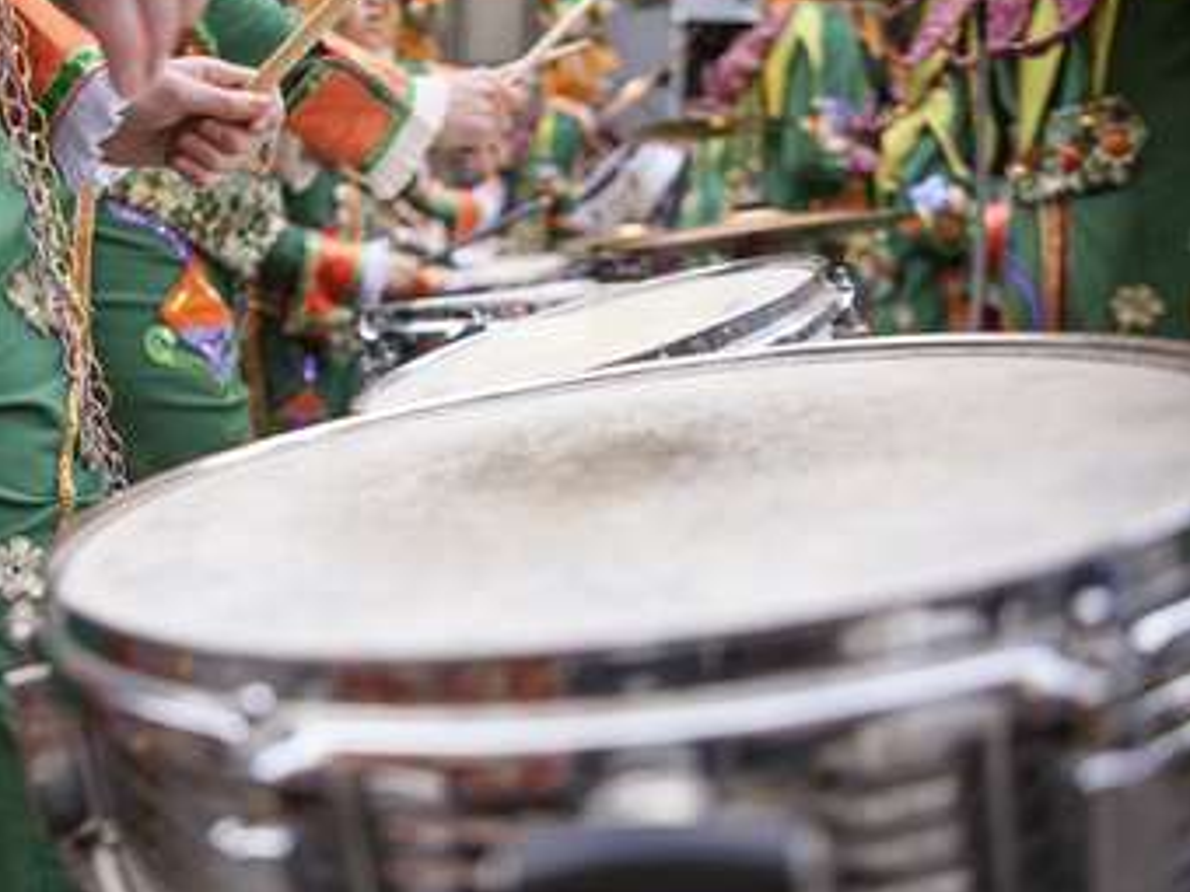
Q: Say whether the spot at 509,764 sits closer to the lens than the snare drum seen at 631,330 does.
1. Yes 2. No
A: 1
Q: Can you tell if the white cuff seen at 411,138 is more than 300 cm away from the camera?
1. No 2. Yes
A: 1
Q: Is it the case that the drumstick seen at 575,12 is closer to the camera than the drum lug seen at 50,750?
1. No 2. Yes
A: 1
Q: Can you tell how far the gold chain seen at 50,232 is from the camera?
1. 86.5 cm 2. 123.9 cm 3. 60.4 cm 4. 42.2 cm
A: 1
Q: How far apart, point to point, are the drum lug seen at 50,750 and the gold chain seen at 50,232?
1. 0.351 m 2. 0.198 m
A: 1
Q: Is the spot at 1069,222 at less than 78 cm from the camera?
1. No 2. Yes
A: 1
